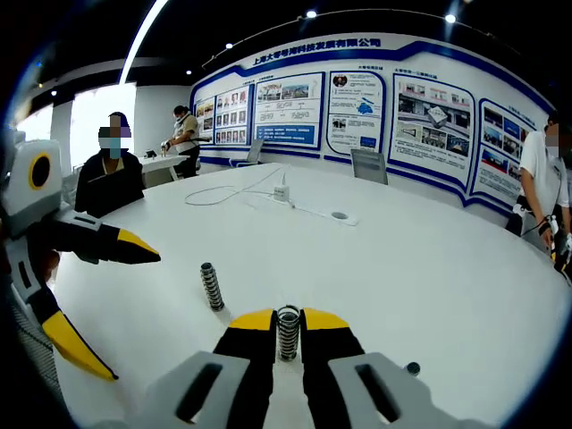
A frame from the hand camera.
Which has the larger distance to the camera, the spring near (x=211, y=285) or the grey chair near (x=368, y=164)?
the grey chair
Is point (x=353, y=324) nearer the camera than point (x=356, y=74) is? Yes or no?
yes
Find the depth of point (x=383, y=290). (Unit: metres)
0.21 m
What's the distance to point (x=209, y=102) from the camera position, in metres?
3.14 m
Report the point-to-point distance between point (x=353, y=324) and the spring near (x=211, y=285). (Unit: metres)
0.15 m
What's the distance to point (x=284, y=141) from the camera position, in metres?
2.47 m
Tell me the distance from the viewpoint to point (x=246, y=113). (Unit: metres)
2.69 m
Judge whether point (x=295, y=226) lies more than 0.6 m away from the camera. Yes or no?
no
